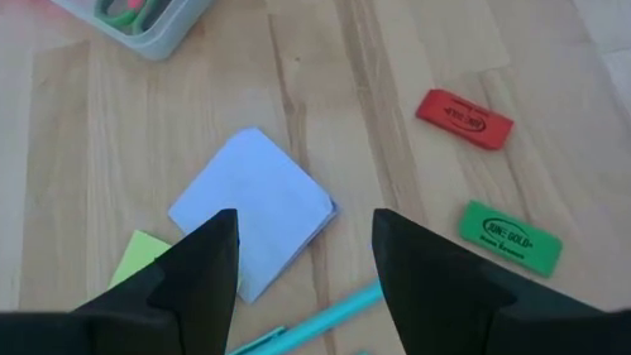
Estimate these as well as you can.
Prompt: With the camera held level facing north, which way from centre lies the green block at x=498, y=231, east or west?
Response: east

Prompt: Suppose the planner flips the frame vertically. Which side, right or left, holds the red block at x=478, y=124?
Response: right

